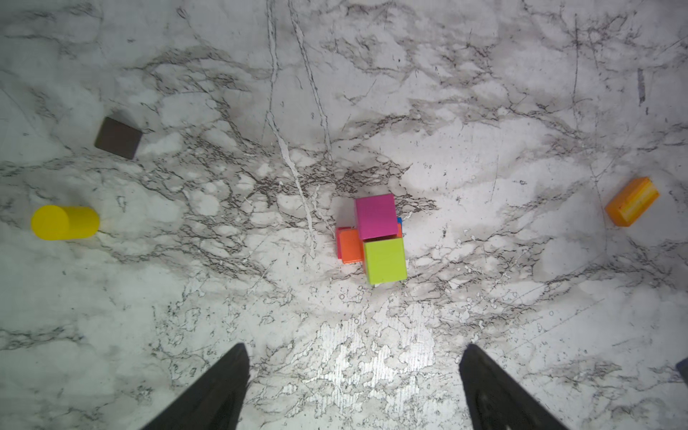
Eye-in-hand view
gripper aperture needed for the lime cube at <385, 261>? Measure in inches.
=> 1.2 in
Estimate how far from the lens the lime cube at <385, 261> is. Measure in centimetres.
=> 18.0 cm
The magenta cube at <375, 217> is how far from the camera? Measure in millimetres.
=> 180 mm
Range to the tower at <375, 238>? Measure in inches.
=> 7.3 in
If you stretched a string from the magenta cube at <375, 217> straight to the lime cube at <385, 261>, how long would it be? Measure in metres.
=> 0.031 m
